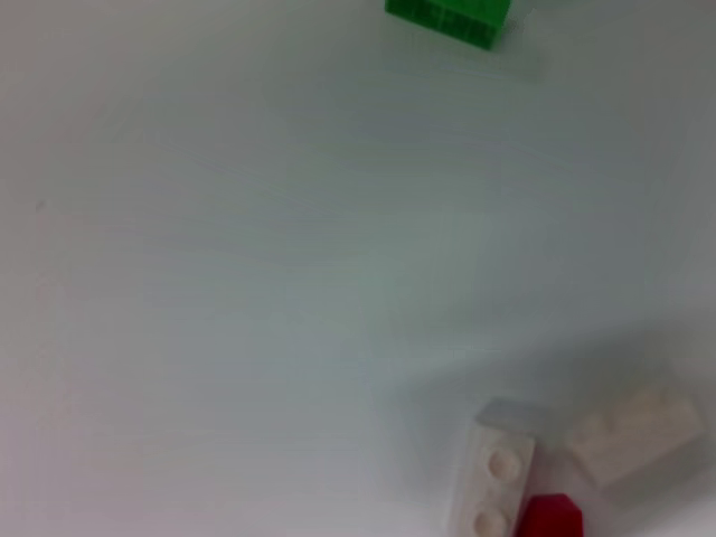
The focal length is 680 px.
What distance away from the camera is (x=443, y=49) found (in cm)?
19.1

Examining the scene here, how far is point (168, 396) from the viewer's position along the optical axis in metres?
0.190

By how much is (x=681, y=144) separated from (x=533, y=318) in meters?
0.063

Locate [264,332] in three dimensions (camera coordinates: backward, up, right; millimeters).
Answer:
(-190, -17, -28)

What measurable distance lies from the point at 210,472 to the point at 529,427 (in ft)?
0.293

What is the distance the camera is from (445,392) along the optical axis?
0.189 m

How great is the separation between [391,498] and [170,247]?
93 mm

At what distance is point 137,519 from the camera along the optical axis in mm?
188

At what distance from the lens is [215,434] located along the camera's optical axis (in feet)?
0.621

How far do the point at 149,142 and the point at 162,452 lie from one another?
0.284ft

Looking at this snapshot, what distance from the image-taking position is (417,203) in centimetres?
19.1

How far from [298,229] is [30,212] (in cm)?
7.5

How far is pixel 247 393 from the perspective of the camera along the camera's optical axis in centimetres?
19.0

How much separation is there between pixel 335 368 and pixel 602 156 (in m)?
0.095

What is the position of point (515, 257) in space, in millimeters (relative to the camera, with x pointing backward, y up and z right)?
(-190, 4, 42)

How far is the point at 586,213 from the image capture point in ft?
0.624

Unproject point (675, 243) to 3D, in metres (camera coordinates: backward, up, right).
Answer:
(-0.190, 0.008, 0.086)

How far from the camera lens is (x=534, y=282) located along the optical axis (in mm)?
190
